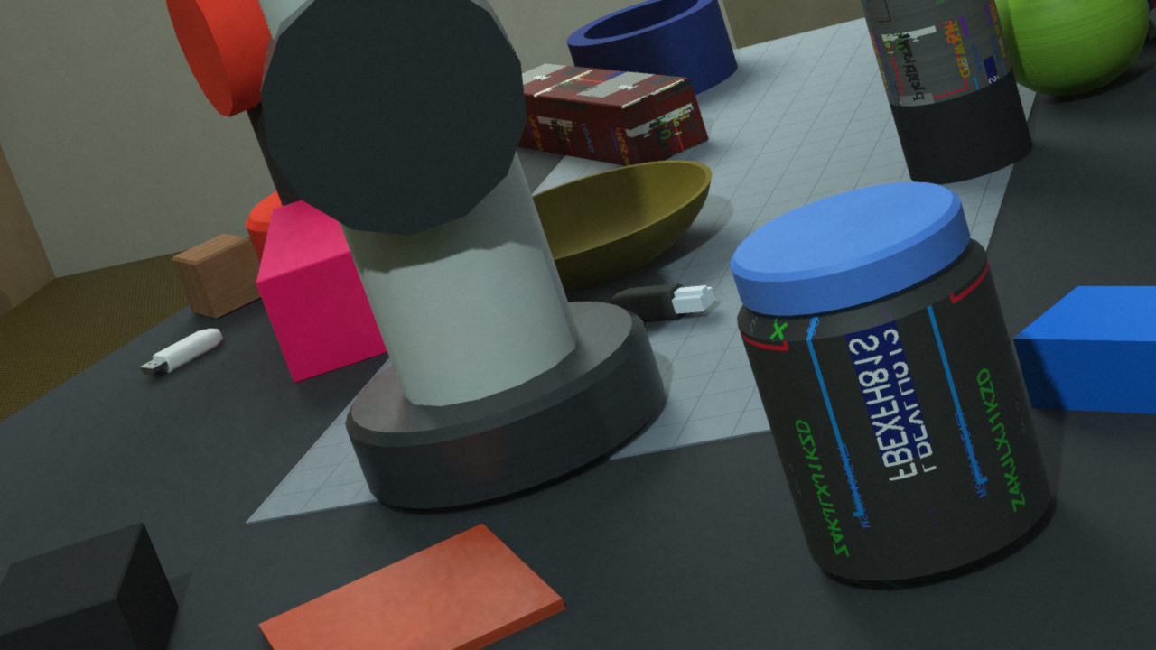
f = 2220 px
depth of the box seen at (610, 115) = 1.25 meters
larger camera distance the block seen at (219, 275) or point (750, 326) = the block seen at (219, 275)
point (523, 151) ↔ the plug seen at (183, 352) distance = 0.30 meters
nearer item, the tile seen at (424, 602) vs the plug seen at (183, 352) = the tile
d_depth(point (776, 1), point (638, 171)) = 0.58 meters
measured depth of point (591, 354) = 0.87 meters
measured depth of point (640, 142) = 1.24 meters
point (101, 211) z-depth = 5.08 meters
